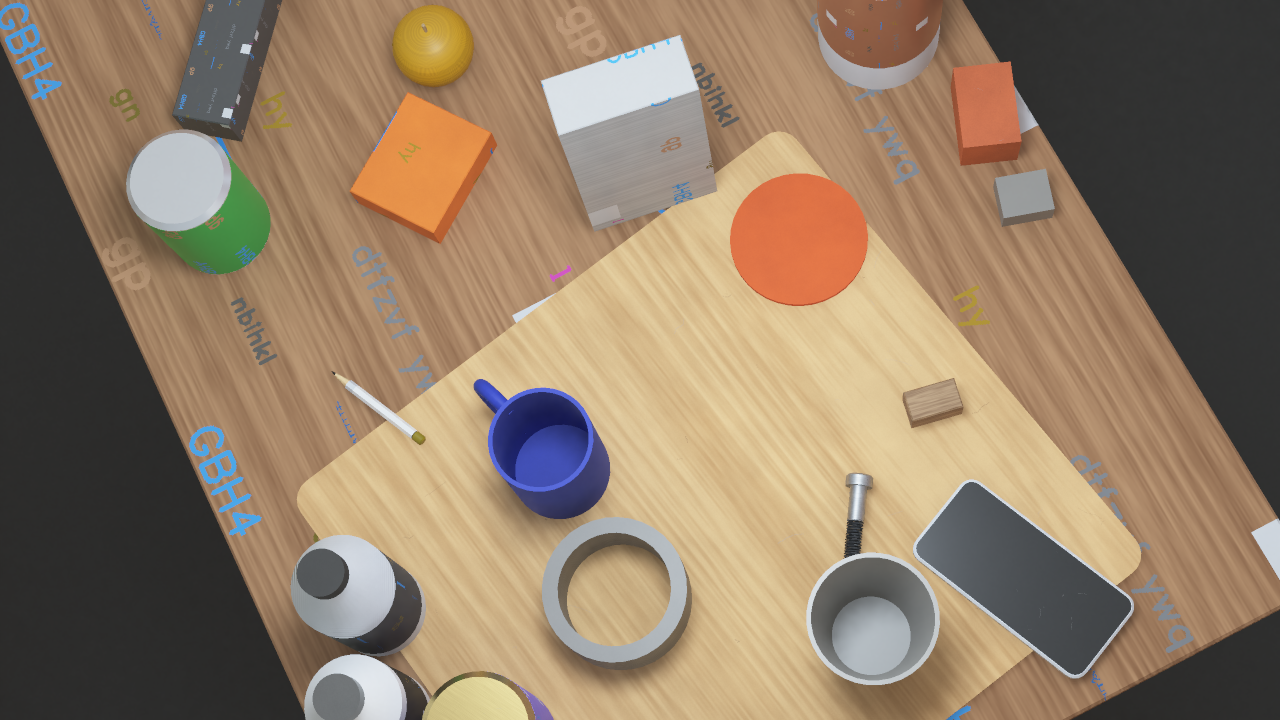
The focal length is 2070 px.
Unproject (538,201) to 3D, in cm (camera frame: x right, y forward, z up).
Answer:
(-7.4, 150.6, 11.5)

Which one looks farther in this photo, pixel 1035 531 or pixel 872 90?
pixel 872 90

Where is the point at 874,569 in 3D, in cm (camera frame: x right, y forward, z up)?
(15.3, 134.6, -13.6)

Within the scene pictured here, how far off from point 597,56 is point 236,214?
29.2 cm

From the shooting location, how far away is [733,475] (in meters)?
1.438

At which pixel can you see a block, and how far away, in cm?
[932, 403], 141.4 cm

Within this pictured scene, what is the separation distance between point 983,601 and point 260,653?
114.1cm

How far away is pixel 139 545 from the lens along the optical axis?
235.6 centimetres

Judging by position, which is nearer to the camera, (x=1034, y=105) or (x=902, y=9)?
(x=902, y=9)

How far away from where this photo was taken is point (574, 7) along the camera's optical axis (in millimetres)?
1542

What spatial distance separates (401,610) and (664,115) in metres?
0.367

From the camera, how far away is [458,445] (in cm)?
146.3

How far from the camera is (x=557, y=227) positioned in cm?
150.0

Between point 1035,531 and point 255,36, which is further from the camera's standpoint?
point 255,36

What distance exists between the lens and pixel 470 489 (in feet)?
4.770

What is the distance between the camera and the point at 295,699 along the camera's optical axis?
229.4 centimetres

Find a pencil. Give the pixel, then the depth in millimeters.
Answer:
(381, 409), 1468 millimeters

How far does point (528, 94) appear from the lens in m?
1.528

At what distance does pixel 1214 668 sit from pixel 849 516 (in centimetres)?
95.3
